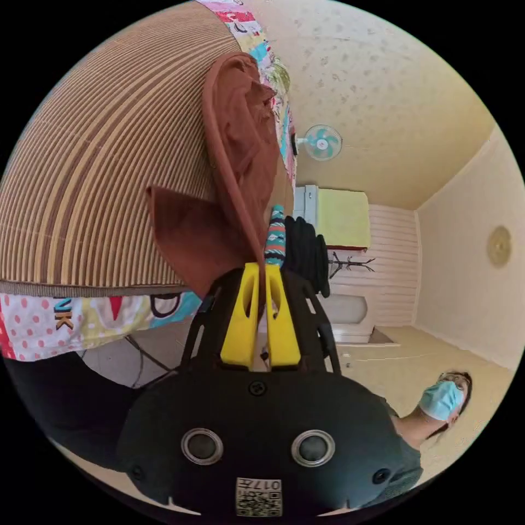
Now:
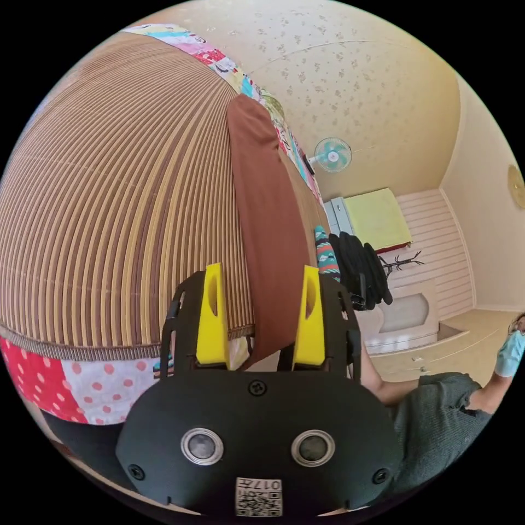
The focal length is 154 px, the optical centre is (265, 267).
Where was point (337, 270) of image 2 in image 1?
[283, 253]
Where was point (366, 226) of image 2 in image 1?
[331, 221]
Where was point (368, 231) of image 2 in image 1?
[331, 226]
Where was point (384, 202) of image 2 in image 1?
[356, 205]
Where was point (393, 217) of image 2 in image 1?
[360, 221]
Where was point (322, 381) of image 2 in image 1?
on the gripper
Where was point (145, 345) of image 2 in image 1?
[50, 281]
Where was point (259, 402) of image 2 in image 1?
on the gripper
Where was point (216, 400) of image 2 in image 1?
on the gripper
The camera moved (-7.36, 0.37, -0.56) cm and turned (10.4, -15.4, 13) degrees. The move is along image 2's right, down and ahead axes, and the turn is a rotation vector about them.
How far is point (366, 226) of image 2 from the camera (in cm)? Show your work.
In image 1: (331, 221)
Lens distortion: too large to triangulate
Depth ≈ 187.8 cm
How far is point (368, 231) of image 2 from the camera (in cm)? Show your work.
In image 1: (331, 226)
Lens distortion: too large to triangulate
Depth ≈ 186.6 cm
